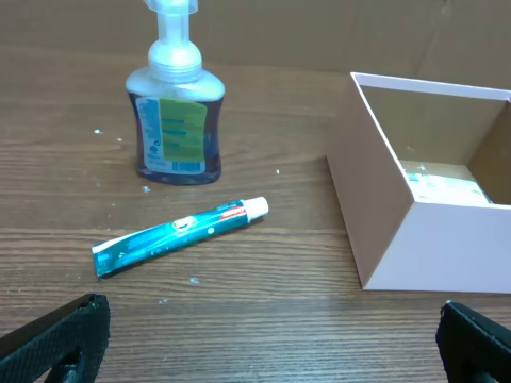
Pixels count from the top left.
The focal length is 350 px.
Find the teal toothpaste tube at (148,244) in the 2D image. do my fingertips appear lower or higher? lower
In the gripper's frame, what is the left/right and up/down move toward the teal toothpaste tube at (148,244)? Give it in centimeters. left by 9.6 cm / down by 8.3 cm
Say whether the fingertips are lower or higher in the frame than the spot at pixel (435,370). higher
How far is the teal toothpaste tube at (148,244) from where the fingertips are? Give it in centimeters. 19.9 cm
